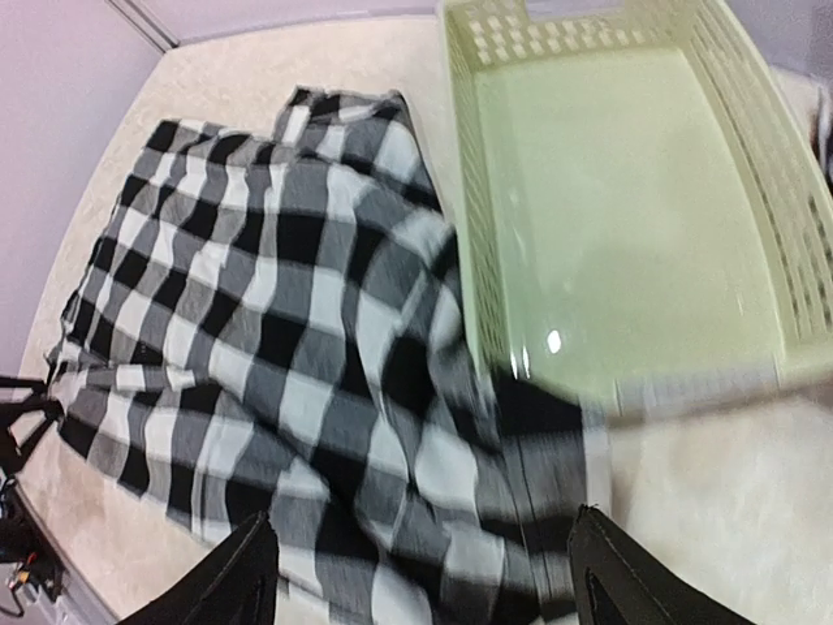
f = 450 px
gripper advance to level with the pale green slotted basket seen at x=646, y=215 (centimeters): 20.7
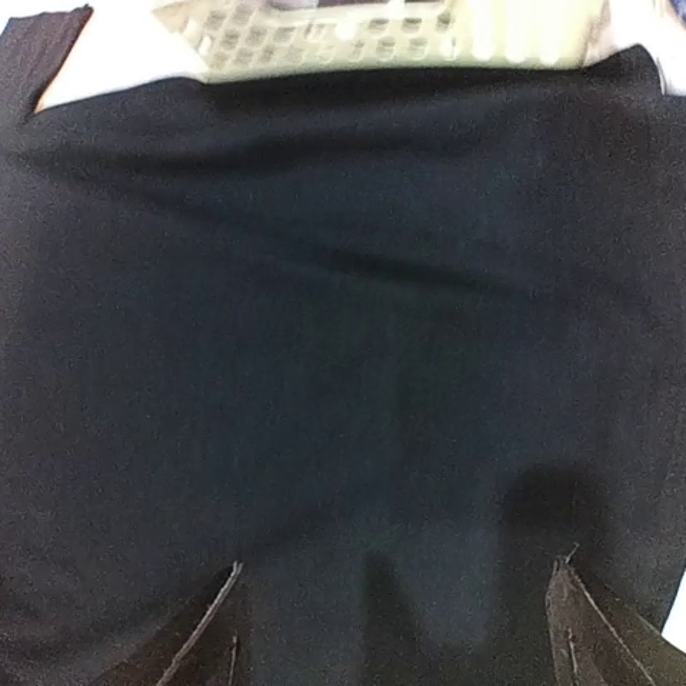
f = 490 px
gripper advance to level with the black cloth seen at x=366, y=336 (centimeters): 11.1
